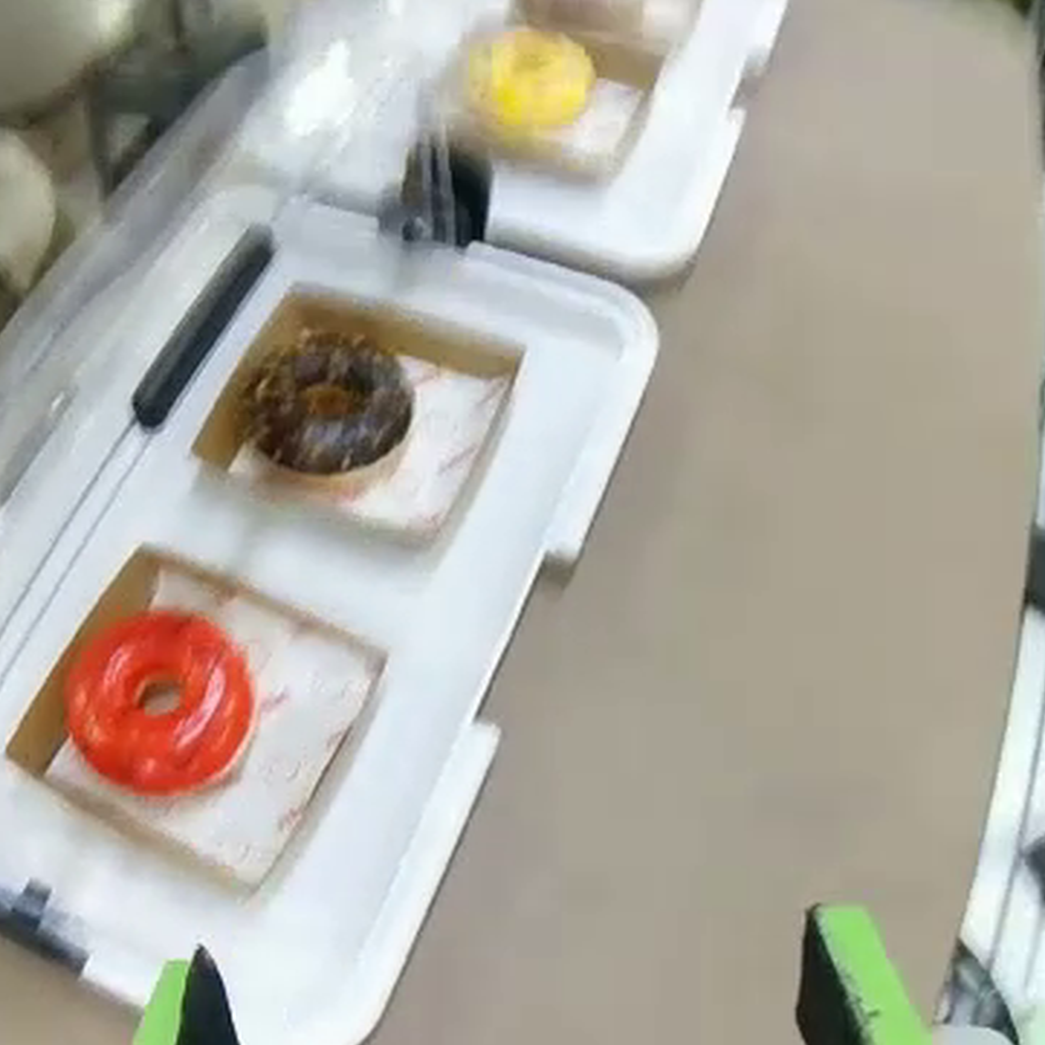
Q1. Set the gripper width for the red-glazed donut at (163, 655): how wide is it (cm)? Answer in JSON.
A1. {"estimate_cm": 8.8}

Q2. I want to know how far the red-glazed donut at (163, 655) is from the camera. (in cm) Answer in JSON.
A2. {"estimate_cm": 48.0}

Q3. What's the camera depth reading for the white tray at (311, 950) (cm)? Answer in JSON.
A3. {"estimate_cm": 45.3}

Q4. Checking: how far is the red-glazed donut at (163, 655) from the white tray at (311, 950) (cm)? Answer in JSON.
A4. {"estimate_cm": 15.2}

